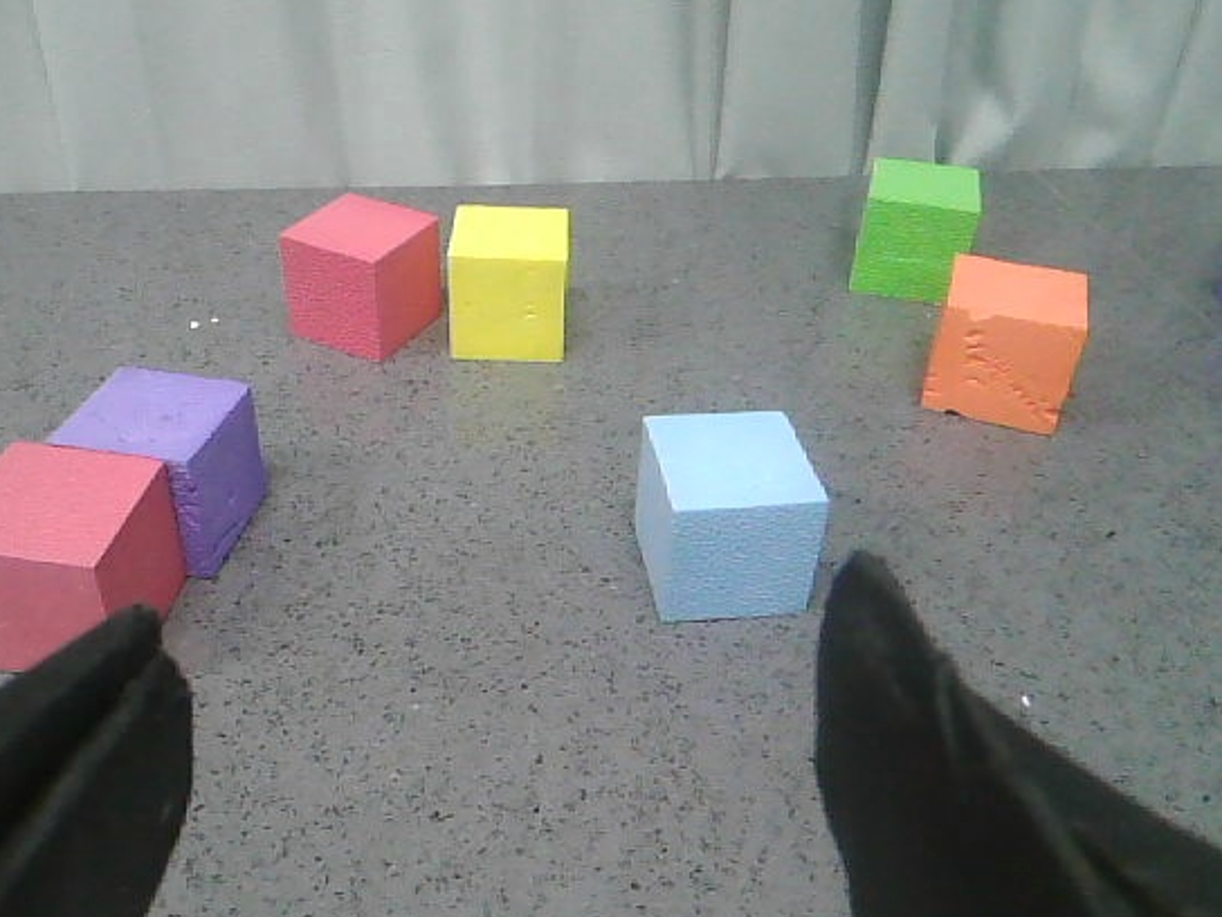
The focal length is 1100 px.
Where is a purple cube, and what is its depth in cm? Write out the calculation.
Position in the image: (192, 421)
Edges: (110, 377), (253, 513)
Size in pixels = √((253 − 110)² + (513 − 377)²) = 197 px
Actual size ≈ 8.1 cm
Distance = focal length × actual size ÷ size in pixels = 1100 × 8.1 ÷ 197 = 45.2 cm
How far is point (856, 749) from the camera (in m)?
0.101
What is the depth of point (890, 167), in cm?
65.7
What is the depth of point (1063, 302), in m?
0.528
